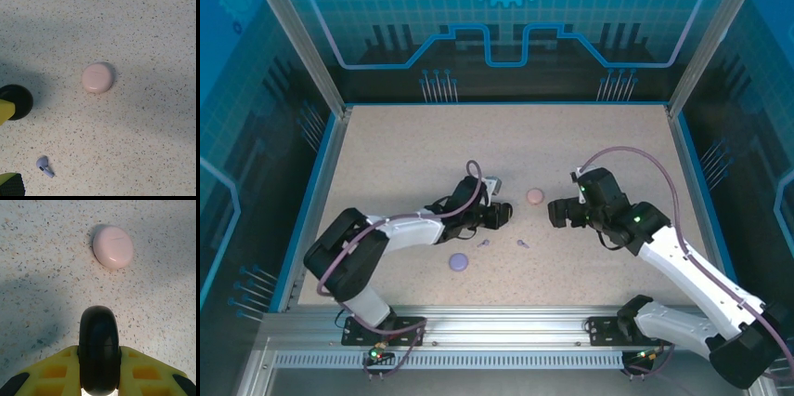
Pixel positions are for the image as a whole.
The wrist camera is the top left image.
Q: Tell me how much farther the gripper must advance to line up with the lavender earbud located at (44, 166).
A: In the gripper's forward direction, the gap from the tips to the lavender earbud located at (44, 166) measures 140 mm.
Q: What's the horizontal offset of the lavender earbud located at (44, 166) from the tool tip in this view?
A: In the left-right direction, the lavender earbud located at (44, 166) is displaced from the claw by 99 mm left.
